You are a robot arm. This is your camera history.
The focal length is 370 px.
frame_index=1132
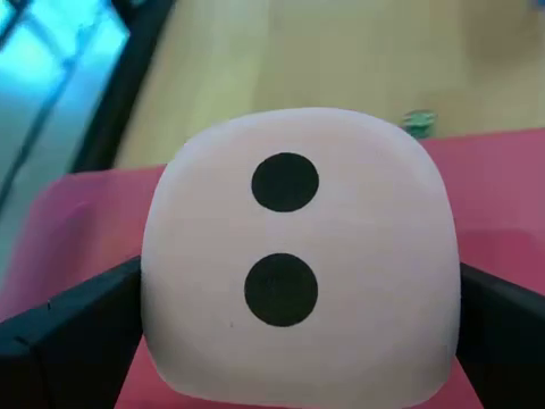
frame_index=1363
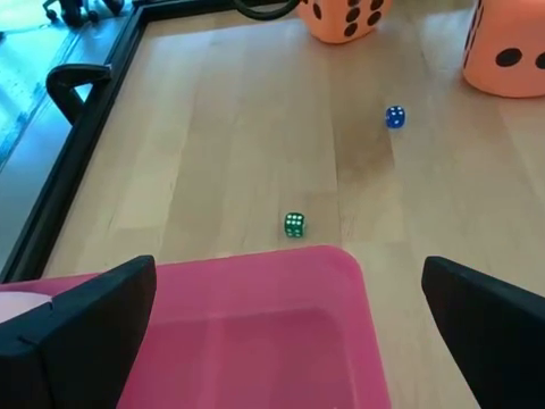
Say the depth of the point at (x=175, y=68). 18 inches
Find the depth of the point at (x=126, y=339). 3 inches
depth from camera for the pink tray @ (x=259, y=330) 10 inches
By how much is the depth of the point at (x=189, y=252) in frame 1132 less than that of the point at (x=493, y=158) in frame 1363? 8 inches
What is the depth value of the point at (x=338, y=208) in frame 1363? 12 inches
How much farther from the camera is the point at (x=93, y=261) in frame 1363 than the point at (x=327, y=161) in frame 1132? 8 inches
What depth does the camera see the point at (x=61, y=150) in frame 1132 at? 60 inches
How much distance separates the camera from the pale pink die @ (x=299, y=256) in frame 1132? 4 inches
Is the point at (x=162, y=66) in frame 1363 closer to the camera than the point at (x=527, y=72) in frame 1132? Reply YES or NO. NO
